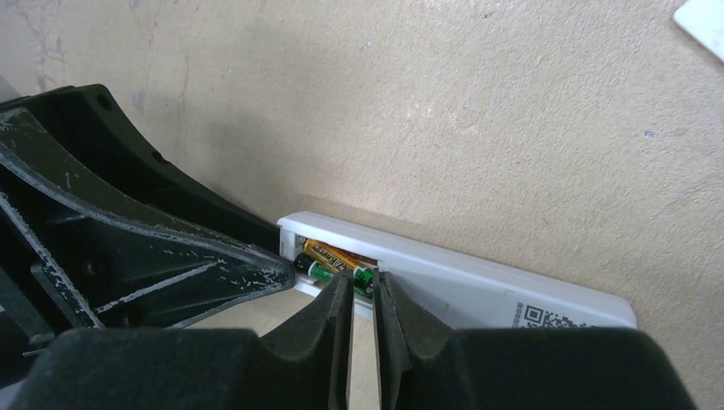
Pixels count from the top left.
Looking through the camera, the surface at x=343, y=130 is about 181 millimeters away.
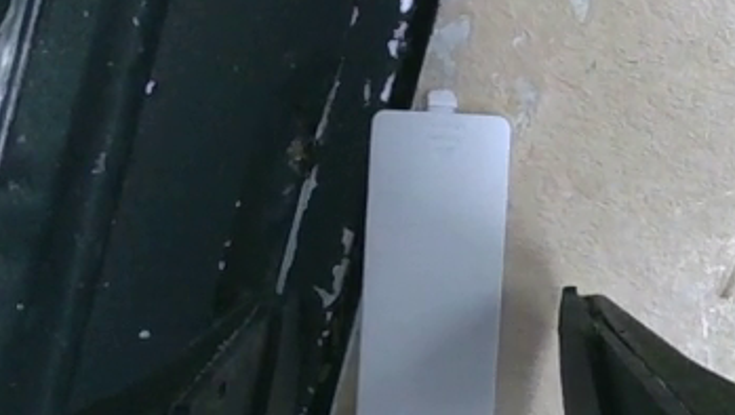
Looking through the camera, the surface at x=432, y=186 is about 158 millimeters away.
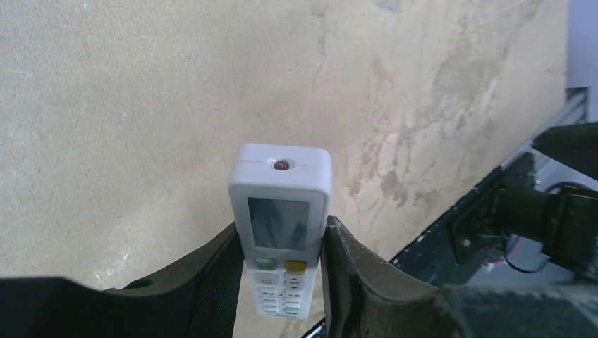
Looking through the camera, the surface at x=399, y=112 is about 295 millimeters away.
